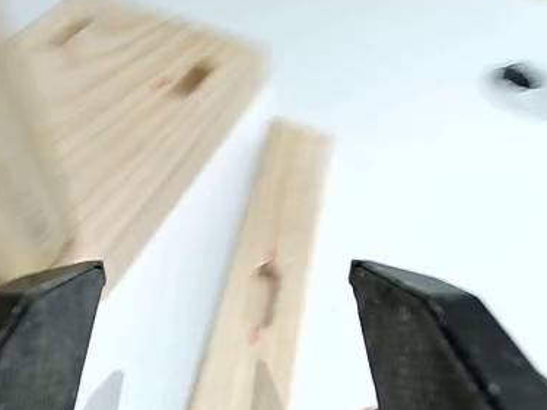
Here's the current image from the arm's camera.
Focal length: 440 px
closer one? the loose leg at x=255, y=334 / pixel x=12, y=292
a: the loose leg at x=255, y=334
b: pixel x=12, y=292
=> b
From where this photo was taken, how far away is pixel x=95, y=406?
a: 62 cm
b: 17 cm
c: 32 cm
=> b
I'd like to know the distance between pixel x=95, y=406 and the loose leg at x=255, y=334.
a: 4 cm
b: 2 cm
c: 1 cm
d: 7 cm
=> d
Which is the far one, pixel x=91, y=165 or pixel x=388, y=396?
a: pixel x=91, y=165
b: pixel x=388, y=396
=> a
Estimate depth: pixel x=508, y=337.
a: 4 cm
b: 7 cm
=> b
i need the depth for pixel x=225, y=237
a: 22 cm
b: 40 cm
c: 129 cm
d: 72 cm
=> a
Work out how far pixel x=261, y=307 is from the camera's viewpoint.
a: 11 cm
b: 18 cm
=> b
